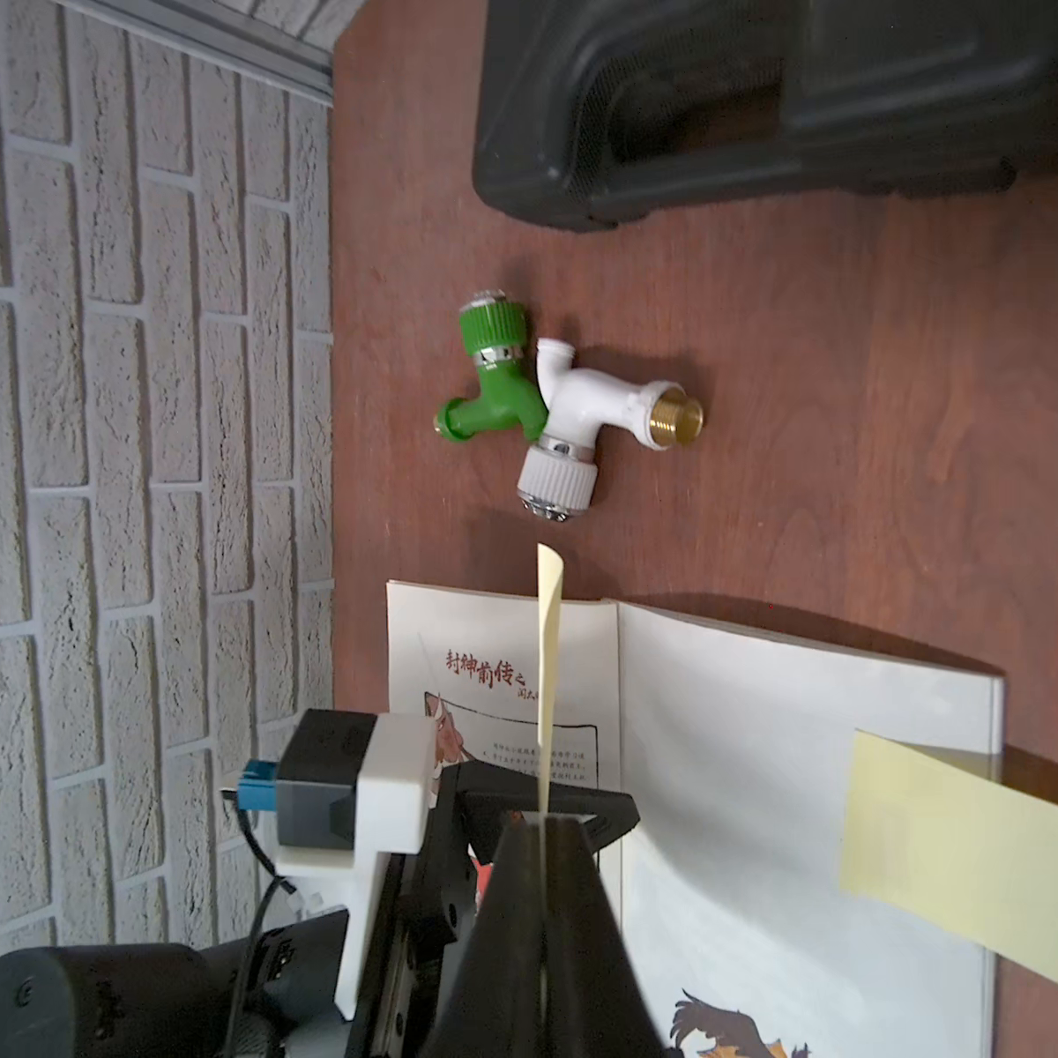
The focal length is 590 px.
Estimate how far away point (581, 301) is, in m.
0.322
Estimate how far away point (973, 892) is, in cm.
19.0
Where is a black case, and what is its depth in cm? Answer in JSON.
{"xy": [649, 104], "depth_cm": 23.3}
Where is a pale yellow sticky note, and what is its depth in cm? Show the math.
Location: (1037, 879)
Edges: (976, 941), (1030, 796)
Apparent span = √((1030 − 976)² + (941 − 796)²) = 155 px
Actual span ≈ 5.1 cm
Depth = focal length × actual span / apparent span = 590 × 5.1 / 155 = 19.4 cm
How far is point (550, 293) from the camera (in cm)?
34.1
